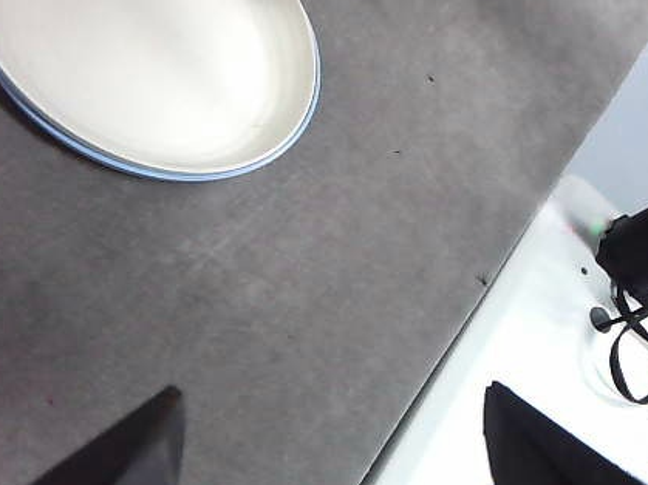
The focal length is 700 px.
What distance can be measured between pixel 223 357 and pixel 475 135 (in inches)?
10.60

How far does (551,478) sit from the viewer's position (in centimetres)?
8.9

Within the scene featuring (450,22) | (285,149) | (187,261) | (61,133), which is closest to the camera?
(61,133)

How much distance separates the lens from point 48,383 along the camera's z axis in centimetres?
33.2

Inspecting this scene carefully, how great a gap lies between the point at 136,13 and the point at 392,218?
0.20 meters

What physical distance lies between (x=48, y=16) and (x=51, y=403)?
214 mm

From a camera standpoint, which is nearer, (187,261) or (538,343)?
(187,261)

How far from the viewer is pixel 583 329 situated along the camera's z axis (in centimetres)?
49.9

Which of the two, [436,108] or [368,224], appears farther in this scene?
[436,108]

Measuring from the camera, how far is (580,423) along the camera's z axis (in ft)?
1.53

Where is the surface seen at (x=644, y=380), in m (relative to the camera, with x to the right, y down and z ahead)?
(0.231, 0.100, 0.505)

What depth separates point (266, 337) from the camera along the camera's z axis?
0.39 m

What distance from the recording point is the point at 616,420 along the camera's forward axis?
0.48m

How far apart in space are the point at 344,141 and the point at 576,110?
0.24 m

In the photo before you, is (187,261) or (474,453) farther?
(474,453)

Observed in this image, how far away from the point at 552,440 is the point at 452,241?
15.20 inches

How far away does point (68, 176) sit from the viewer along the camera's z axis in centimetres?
37.3

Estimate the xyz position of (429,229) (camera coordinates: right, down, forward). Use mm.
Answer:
(71, -9, 473)

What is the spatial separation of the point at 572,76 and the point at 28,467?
0.52 m

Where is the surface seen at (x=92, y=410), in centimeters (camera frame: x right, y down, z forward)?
(-11.0, 7.9, 33.6)

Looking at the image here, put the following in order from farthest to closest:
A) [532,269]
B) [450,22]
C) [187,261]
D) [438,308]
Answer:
1. [450,22]
2. [532,269]
3. [438,308]
4. [187,261]

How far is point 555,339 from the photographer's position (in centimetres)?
48.4

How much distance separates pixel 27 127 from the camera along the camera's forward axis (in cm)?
37.3
